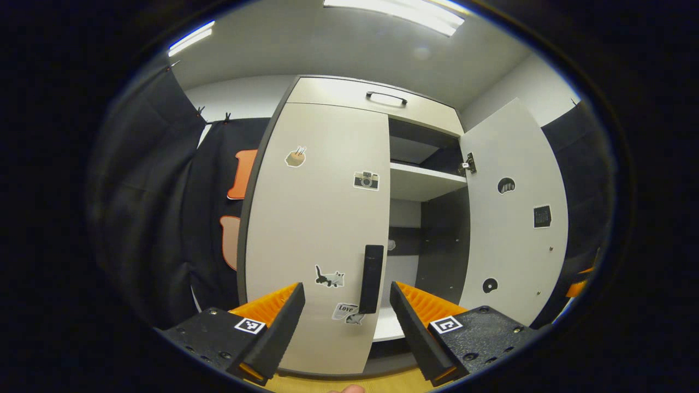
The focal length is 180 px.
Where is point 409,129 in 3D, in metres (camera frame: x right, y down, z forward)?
(0.171, -0.223, 0.433)

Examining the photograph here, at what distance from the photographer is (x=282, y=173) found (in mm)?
305

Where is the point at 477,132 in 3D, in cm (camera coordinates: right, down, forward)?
(33.4, -19.7, 33.1)

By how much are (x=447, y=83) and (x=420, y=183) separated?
1.857 metres

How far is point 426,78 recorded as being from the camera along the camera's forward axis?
4.277 ft

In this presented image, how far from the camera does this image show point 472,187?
361mm

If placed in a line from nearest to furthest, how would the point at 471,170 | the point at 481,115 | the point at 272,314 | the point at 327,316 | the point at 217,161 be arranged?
the point at 272,314
the point at 327,316
the point at 471,170
the point at 217,161
the point at 481,115

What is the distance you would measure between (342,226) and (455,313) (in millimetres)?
243

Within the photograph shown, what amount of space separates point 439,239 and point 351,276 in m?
0.373

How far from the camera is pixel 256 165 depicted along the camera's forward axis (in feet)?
0.978

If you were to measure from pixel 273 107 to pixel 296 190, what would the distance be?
1.449 meters

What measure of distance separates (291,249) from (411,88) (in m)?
2.171

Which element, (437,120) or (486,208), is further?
(437,120)

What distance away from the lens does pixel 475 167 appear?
1.144 feet

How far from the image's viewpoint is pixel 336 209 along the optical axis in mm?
305

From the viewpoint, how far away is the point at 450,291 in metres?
0.382

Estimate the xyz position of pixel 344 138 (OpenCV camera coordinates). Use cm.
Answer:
(-0.8, -14.5, 34.6)

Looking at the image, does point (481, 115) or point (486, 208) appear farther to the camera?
point (481, 115)

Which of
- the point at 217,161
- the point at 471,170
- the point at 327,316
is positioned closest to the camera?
the point at 327,316

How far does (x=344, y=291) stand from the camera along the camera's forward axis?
275 millimetres

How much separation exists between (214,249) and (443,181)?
103.6 centimetres

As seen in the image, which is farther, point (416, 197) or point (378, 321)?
point (416, 197)

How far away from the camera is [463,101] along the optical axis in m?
1.447
